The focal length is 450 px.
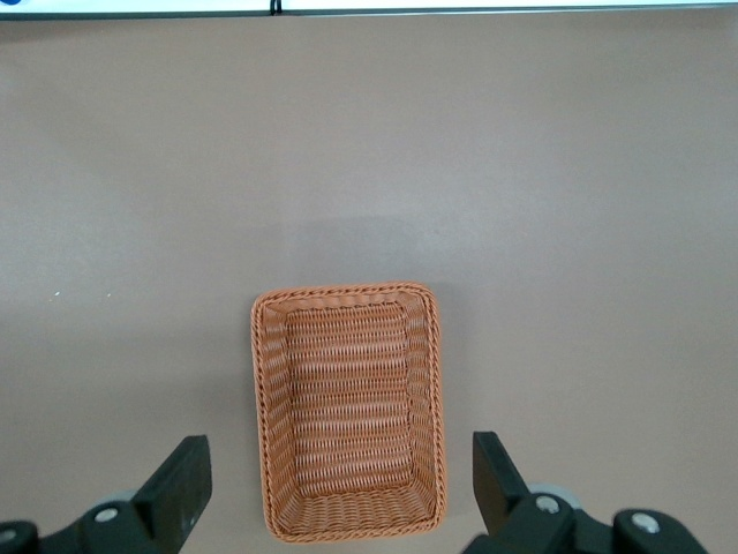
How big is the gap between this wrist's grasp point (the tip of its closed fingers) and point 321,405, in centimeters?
50.1

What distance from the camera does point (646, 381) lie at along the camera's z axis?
662 mm

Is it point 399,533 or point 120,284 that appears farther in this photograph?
point 120,284

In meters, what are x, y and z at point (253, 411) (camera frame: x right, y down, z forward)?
(-0.172, 0.192, 0.645)

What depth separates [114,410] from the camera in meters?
0.639

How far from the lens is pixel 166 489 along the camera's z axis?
11.8 centimetres

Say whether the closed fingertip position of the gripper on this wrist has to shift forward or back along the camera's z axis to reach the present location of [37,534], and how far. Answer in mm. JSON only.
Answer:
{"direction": "back", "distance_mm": 61}

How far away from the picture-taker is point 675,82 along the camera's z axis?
0.648 metres

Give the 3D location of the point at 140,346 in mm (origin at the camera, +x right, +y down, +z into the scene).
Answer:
(-333, 98, 638)

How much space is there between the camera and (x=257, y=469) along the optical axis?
0.647m

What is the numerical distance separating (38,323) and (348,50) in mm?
591

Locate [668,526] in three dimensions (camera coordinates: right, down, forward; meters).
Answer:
(0.062, 0.052, 0.092)

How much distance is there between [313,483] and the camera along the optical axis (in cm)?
64.8

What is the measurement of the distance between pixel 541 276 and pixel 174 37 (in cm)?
62.8

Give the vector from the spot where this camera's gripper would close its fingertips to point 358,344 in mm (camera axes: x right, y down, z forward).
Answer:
(-9, 35, 481)

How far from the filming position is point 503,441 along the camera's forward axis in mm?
658

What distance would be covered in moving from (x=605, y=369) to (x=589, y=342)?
0.049 metres

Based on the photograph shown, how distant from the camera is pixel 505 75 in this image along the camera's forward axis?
0.641m

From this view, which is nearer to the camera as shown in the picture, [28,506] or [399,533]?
[399,533]

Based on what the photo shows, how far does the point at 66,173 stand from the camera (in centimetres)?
62.8

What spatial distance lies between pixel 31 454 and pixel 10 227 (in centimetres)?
32.5

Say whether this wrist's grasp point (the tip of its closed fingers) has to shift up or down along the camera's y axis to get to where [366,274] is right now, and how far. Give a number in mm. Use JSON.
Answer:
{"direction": "up", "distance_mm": 67}

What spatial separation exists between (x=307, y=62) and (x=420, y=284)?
35.5 cm

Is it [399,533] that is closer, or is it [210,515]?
[399,533]

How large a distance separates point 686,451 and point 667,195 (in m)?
0.386
